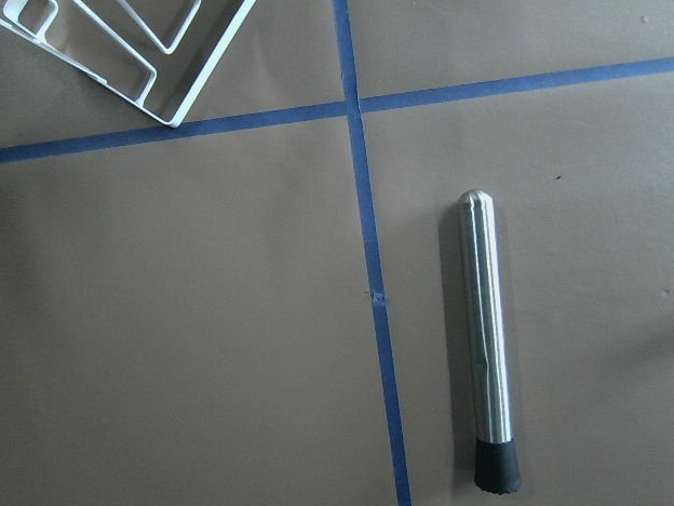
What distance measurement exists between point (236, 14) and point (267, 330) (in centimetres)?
21.6

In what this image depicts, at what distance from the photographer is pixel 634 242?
1.166 feet

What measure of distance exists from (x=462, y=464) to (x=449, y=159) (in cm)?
22.0

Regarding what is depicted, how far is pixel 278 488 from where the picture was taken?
0.365m

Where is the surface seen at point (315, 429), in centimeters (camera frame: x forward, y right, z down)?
(36.2, -1.5, 12.8)

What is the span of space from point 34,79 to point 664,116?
17.06 inches

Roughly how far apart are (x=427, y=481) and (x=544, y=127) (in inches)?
10.49

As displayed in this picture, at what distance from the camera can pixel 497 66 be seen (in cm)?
34.4

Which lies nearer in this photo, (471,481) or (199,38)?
(199,38)

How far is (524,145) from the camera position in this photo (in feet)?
1.144

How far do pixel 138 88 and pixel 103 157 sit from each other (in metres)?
0.053

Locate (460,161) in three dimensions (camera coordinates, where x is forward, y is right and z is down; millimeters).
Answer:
(349, 86, -63)

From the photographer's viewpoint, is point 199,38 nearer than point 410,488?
Yes

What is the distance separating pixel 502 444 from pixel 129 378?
10.45 inches

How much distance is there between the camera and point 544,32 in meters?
0.342

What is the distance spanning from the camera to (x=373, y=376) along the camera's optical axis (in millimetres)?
360

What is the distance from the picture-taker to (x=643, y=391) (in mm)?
364

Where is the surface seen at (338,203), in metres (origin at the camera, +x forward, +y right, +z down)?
(0.350, 0.001, -0.034)

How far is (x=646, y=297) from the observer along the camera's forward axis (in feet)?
1.177

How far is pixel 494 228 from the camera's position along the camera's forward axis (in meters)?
0.351

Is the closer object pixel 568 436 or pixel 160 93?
pixel 160 93
